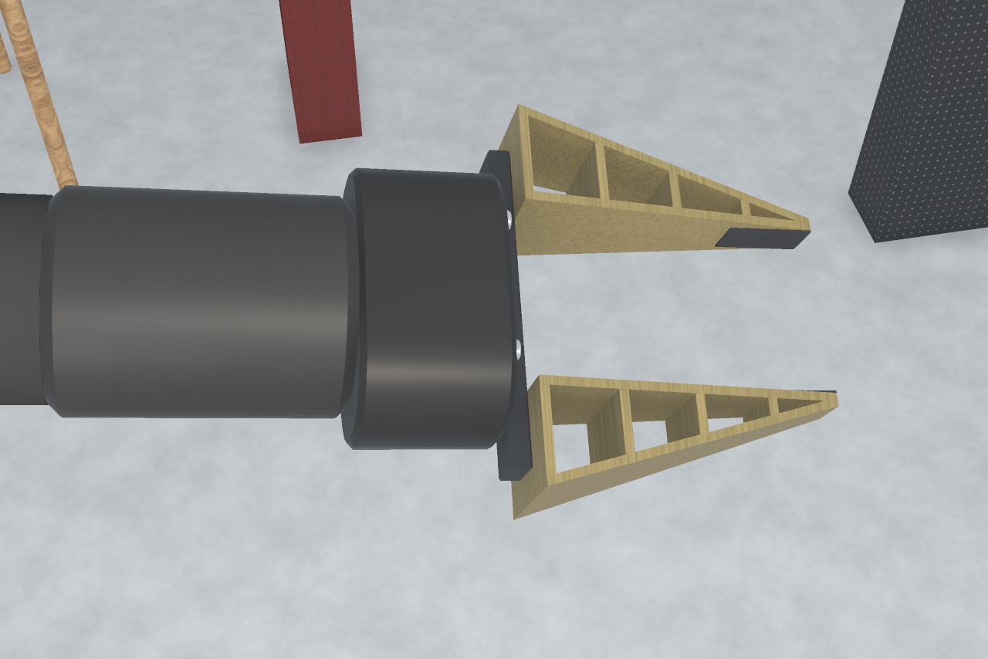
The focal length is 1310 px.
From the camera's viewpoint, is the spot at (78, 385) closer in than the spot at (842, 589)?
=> Yes
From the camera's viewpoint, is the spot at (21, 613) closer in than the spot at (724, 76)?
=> Yes
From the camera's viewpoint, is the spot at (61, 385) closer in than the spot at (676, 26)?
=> Yes
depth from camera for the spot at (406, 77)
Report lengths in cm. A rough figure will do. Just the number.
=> 219
